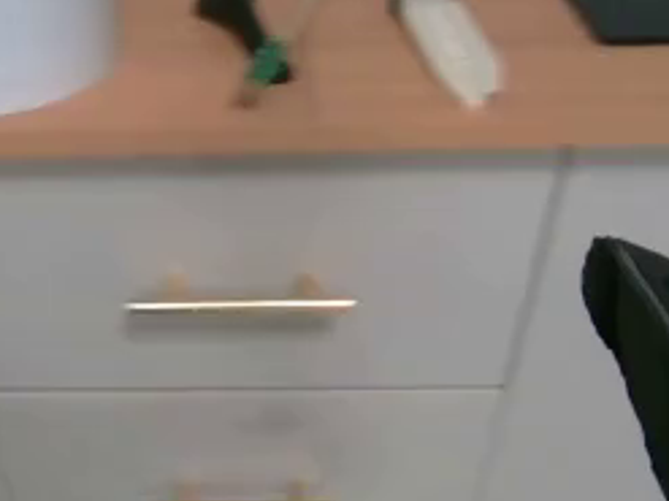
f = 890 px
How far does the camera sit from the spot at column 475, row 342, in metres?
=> Approx. 0.610 metres.
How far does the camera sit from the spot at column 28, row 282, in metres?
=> Approx. 0.541 metres.
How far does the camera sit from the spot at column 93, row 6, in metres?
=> Approx. 0.485 metres.
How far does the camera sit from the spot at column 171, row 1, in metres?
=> Approx. 0.594 metres.
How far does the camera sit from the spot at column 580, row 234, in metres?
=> Approx. 0.555 metres.
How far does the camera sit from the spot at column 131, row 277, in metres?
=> Approx. 0.545 metres.
